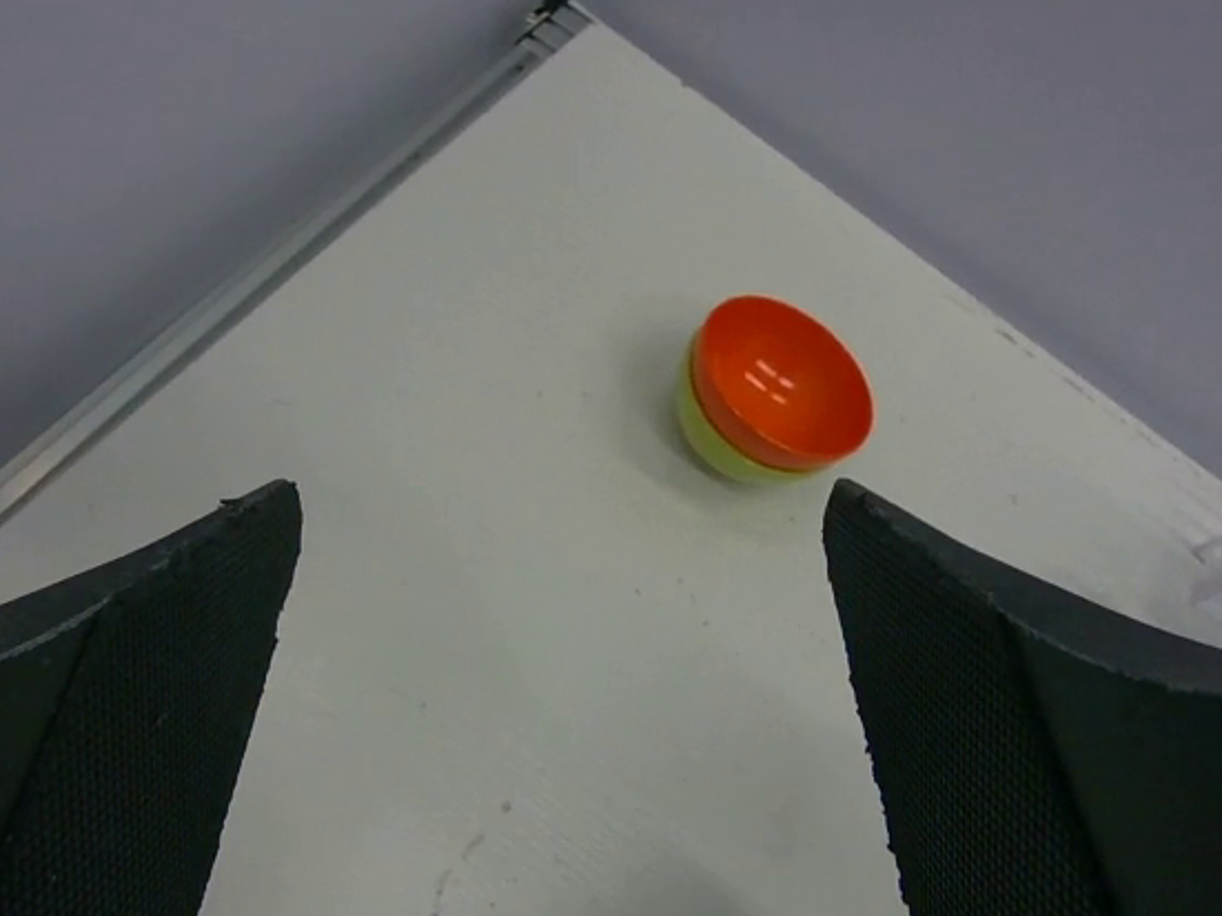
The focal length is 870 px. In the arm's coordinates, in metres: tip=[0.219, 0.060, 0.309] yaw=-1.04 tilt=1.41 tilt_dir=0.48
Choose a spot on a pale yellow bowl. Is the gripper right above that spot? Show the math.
Pale yellow bowl: at (706, 442)
Where the gripper would land: (357, 791)
Error right in the image ≈ 0.162 m
Error up in the image ≈ 0.183 m
Image right, in the arm's axes = (cos(yaw), sin(yaw)) = (cos(-1.04), sin(-1.04)) = (0.506, -0.862)
Image up, in the arm's axes = (-sin(yaw), cos(yaw)) = (0.862, 0.506)
Move = error right * image right + error up * image up = 0.162 * (0.506, -0.862) + 0.183 * (0.862, 0.506) = (0.240, -0.047) m
Target = tip + move = (0.219, 0.060) + (0.240, -0.047) = (0.459, 0.013) m
Length of the move = sqrt(0.240^2 + (-0.047)^2) = 0.245 m
Lined up (within 0.02 m)? 0.245 >= 0.02, so no
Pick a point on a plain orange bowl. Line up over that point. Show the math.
Plain orange bowl: at (779, 387)
Where the gripper would land: (357, 791)
Error right in the image ≈ 0.214 m
Error up in the image ≈ 0.230 m
Image right, in the arm's axes = (cos(yaw), sin(yaw)) = (cos(-1.04), sin(-1.04)) = (0.506, -0.862)
Image up, in the arm's axes = (-sin(yaw), cos(yaw)) = (0.862, 0.506)
Move = error right * image right + error up * image up = 0.214 * (0.506, -0.862) + 0.230 * (0.862, 0.506) = (0.307, -0.068) m
Target = tip + move = (0.219, 0.060) + (0.307, -0.068) = (0.526, -0.008) m
Length of the move = sqrt(0.307^2 + (-0.068)^2) = 0.314 m
Already lined up (within 0.02 m)? 0.314 >= 0.02, so no
